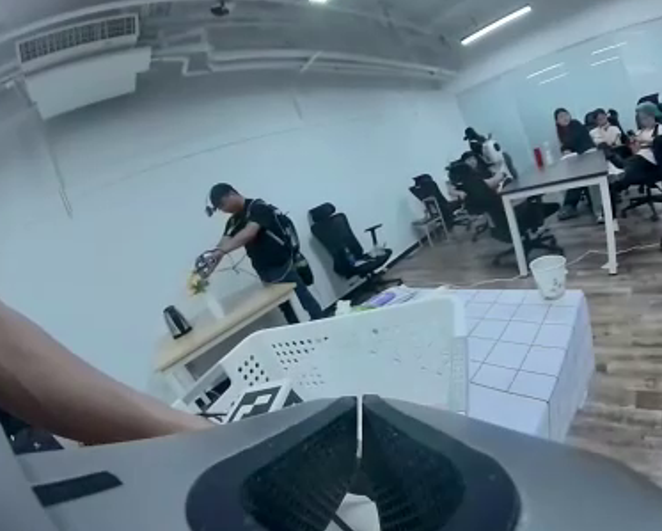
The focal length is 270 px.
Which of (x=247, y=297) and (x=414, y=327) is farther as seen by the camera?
(x=247, y=297)

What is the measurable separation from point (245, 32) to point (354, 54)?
4.293ft

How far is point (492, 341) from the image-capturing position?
46.4 cm

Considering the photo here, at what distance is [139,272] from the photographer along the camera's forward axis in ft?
6.798

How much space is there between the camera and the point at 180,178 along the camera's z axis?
229.2cm

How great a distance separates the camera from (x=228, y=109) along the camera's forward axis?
2557 mm

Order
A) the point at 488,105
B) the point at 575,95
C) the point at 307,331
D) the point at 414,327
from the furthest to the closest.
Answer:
1. the point at 488,105
2. the point at 575,95
3. the point at 307,331
4. the point at 414,327

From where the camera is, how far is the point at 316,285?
3.039 meters

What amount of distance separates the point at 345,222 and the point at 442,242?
1637 millimetres

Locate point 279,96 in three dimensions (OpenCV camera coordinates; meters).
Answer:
(-0.643, -2.000, 2.896)

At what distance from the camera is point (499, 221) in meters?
2.015

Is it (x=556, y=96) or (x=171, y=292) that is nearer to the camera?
(x=171, y=292)

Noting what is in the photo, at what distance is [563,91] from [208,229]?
5670 millimetres

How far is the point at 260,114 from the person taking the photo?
9.044ft

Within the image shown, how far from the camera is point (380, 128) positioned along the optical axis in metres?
3.771

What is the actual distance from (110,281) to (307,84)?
10.293ft

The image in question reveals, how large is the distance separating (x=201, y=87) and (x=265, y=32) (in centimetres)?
103.4

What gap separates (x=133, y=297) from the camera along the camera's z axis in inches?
80.03

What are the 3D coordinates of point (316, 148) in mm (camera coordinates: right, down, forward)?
(-189, -1427, 3133)

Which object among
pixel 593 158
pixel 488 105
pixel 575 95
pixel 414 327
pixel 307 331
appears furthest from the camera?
pixel 488 105

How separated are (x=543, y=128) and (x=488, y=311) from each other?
208.18 inches

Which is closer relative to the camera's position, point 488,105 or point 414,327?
point 414,327

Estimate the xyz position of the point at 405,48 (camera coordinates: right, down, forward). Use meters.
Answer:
(1.267, -3.952, 3.979)
